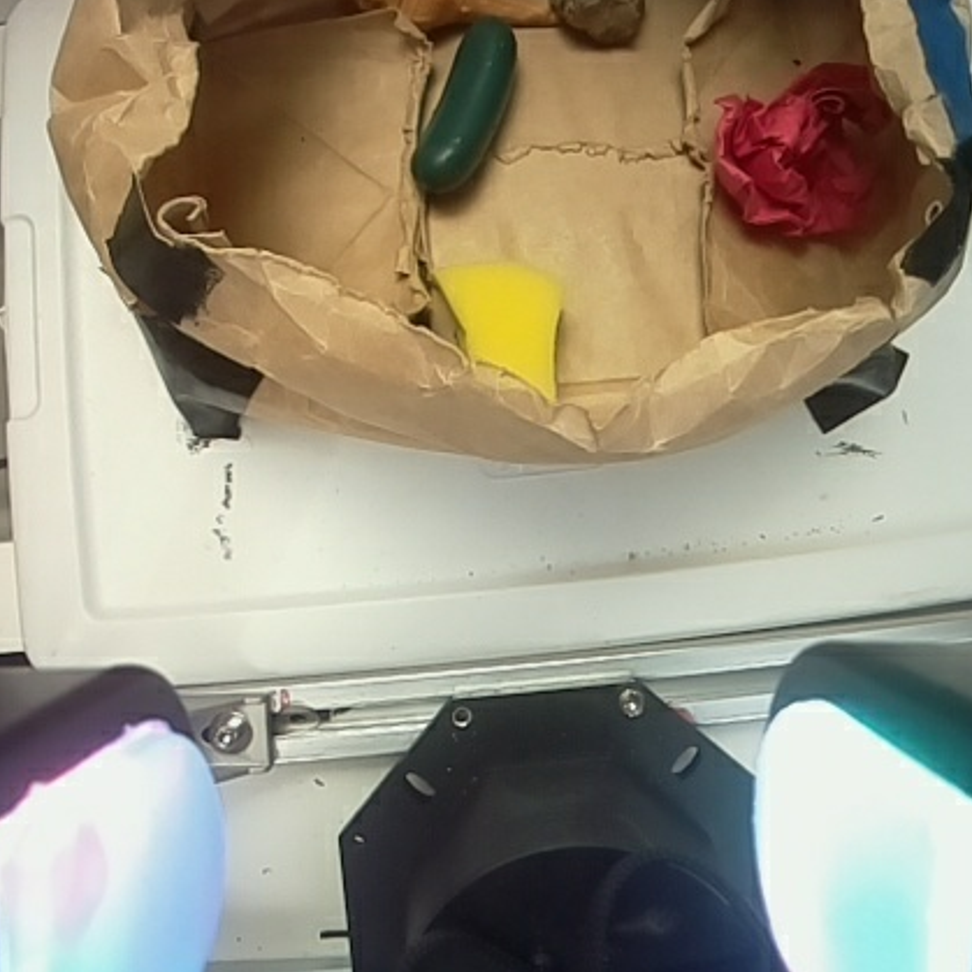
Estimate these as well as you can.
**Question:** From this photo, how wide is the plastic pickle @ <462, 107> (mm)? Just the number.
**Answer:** 24

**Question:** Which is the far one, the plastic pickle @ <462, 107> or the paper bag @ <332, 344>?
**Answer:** plastic pickle

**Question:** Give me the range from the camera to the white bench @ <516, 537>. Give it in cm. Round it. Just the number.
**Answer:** 28

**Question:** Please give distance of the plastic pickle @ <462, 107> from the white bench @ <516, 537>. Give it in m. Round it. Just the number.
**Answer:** 0.16

